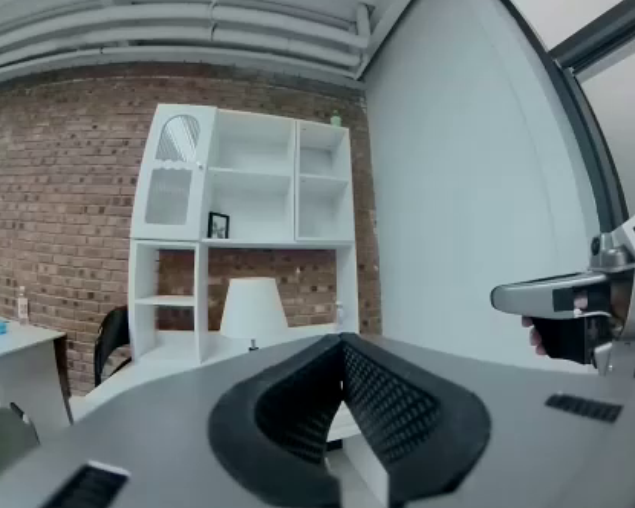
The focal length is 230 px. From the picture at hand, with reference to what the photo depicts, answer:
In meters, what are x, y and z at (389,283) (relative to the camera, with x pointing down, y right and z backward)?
(0.189, 0.435, -1.381)

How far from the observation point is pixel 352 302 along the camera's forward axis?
1.096 meters

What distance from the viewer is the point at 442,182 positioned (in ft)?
3.072

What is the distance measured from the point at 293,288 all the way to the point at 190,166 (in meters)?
0.818

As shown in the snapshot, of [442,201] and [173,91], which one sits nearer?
[442,201]

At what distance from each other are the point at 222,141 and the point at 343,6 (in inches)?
51.60

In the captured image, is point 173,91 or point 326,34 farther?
point 173,91

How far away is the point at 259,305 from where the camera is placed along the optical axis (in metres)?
0.683

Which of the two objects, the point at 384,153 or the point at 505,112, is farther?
the point at 384,153

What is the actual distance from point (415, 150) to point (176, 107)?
1.235 meters

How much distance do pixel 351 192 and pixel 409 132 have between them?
50.2cm

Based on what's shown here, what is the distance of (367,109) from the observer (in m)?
1.512

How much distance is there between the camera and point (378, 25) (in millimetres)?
1018

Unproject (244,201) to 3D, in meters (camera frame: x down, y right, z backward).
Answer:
(-0.277, -0.399, -1.196)

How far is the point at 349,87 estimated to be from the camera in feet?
4.953

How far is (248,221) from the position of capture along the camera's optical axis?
1202mm

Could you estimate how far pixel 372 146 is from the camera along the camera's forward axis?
1.486m

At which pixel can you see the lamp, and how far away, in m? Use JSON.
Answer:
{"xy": [251, 312], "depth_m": 0.670}
